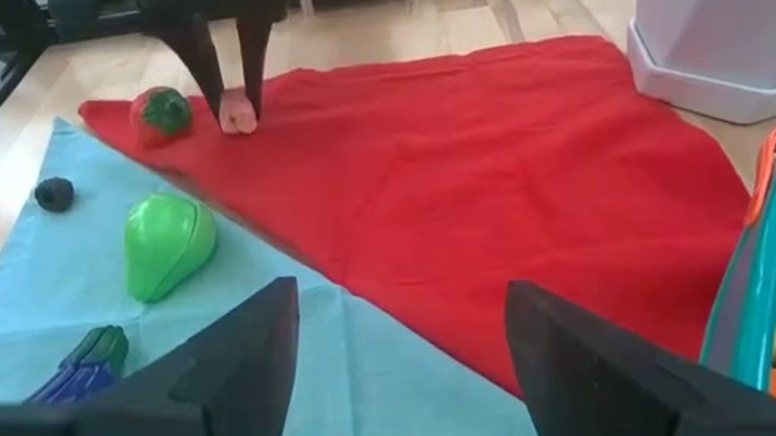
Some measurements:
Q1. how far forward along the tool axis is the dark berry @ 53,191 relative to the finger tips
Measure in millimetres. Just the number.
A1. 244

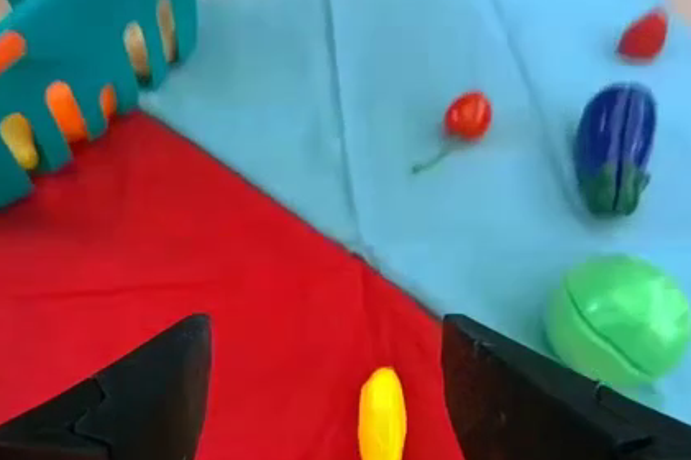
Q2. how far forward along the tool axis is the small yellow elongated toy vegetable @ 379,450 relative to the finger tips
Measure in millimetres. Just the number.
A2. 60

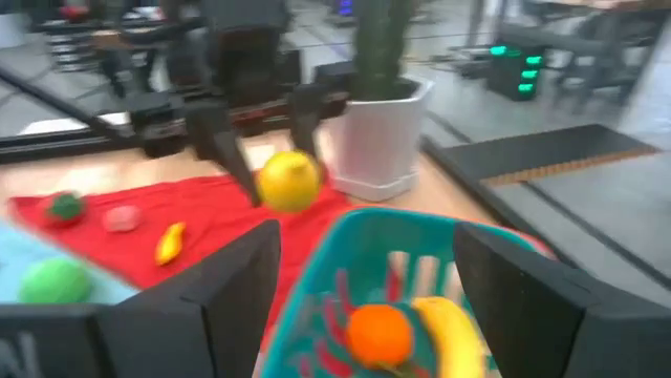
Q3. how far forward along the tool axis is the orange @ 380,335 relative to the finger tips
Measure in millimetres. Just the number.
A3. 114

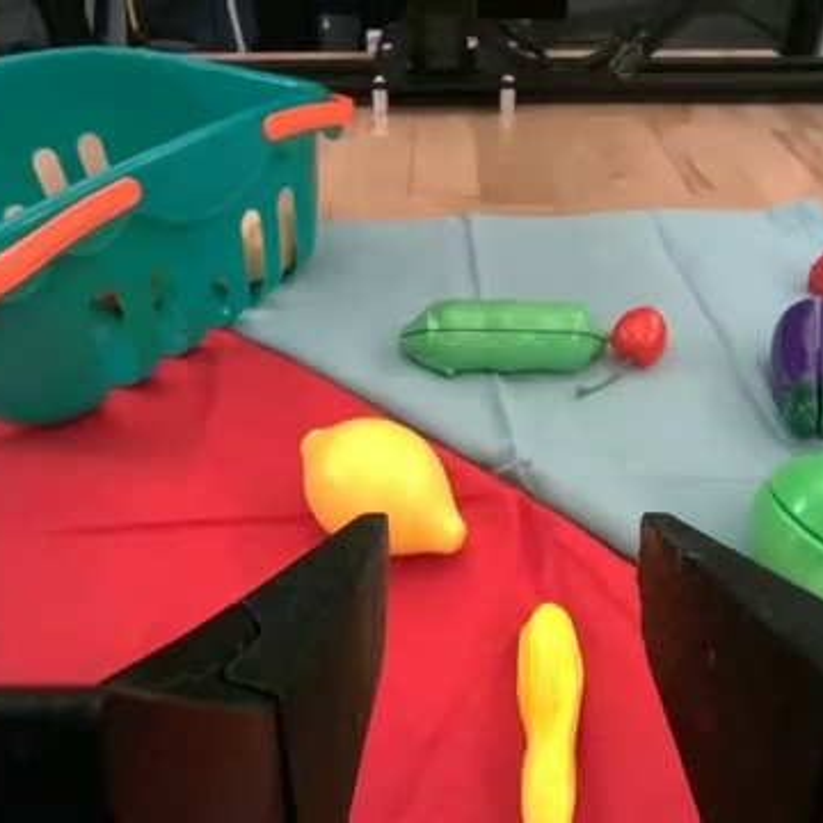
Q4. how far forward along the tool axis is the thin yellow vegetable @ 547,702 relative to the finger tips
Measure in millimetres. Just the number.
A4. 60

